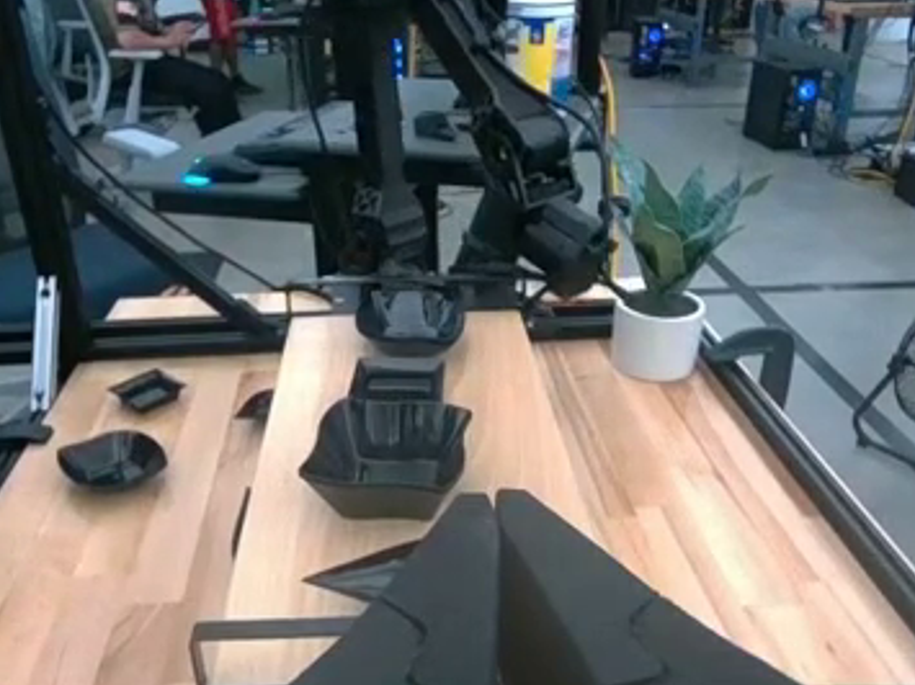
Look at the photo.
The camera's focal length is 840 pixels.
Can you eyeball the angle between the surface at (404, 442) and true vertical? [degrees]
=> 84 deg
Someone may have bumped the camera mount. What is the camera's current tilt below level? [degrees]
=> 28 deg
